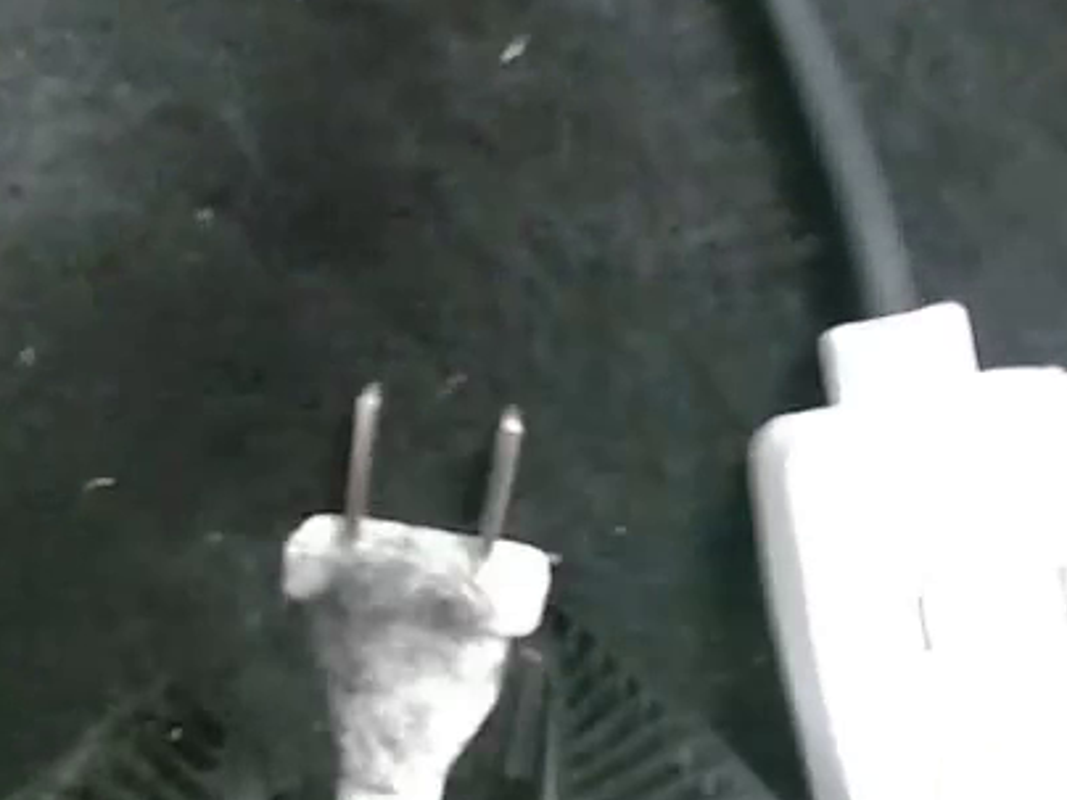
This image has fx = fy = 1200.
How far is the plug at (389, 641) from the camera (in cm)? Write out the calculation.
Physical size ≈ 2.3 cm
Edges: (283, 591), (497, 693)
Size in the image = √((497 - 283)² + (693 - 591)²) = 237 px
Depth = focal length × physical size / size in the image = 1200 × 2.3 / 237 = 11.6 cm
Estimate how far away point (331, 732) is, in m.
0.121
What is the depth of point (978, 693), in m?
0.103
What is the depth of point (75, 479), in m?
0.118
